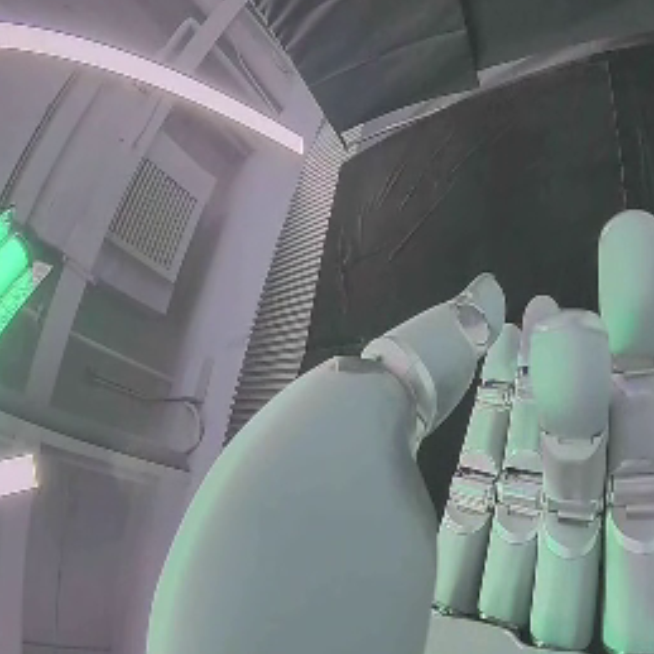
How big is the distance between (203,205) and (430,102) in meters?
1.426

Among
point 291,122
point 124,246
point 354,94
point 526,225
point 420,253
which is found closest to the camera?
point 526,225

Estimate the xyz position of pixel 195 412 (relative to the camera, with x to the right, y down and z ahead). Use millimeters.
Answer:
(-678, 322, 1704)

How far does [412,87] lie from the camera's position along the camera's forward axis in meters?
1.240

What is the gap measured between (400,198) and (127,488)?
63.45 inches

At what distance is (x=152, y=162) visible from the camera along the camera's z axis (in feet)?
6.303

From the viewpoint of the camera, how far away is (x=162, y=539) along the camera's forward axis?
1495 mm

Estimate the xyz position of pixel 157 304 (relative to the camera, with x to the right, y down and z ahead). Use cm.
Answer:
(-96.4, -13.2, 190.6)

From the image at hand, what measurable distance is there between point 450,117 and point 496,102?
0.188 m

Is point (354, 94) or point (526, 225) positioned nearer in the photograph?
point (526, 225)

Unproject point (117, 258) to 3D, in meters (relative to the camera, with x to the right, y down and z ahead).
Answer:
(-1.157, -0.336, 1.783)

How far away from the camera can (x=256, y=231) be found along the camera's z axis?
79.36 inches

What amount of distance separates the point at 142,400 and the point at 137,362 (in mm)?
168

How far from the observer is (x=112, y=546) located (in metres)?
1.383

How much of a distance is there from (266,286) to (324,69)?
0.861 metres

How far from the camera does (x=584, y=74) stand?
84.7 centimetres

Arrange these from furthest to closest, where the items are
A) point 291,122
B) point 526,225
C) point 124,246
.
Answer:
point 291,122 → point 124,246 → point 526,225

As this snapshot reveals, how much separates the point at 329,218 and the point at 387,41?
0.644 metres

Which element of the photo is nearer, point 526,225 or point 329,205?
point 526,225

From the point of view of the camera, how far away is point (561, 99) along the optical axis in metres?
0.879

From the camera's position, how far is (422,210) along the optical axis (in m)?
1.138

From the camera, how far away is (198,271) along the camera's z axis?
204.3cm

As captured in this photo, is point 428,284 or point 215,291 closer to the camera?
point 428,284
